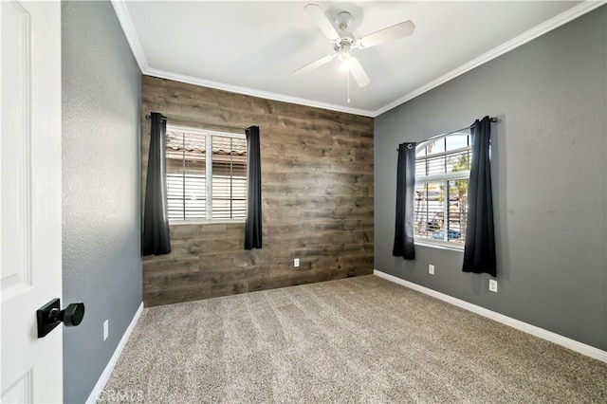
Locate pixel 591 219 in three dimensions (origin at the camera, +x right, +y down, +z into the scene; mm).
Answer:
(2321, 142, 2008)

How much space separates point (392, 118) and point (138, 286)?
414cm

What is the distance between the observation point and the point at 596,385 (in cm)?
171

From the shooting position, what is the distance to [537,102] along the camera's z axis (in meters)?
2.33

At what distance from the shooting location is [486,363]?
6.29ft

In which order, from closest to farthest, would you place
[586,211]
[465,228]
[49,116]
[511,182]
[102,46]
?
[49,116], [102,46], [586,211], [511,182], [465,228]

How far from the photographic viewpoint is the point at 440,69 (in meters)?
2.96

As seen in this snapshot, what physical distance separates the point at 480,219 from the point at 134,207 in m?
3.60

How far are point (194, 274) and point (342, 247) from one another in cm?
224

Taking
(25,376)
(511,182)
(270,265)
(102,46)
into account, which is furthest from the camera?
(270,265)

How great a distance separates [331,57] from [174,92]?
6.64 feet

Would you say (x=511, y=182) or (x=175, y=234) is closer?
(x=511, y=182)

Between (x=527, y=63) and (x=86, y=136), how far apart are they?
12.0 feet

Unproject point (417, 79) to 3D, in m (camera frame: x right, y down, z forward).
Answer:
(1.46, -1.57, 3.18)

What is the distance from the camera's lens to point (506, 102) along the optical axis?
255 cm

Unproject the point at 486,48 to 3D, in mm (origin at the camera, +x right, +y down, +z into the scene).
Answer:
(1889, -1585, 2576)

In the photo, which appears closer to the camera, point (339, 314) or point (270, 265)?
point (339, 314)

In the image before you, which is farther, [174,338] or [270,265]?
[270,265]

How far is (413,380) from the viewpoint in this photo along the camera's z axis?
1.74m

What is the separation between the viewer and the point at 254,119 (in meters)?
3.47

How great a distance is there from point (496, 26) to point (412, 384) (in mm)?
3062

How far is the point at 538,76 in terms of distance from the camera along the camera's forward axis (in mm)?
2324

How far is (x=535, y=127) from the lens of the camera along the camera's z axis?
234 cm
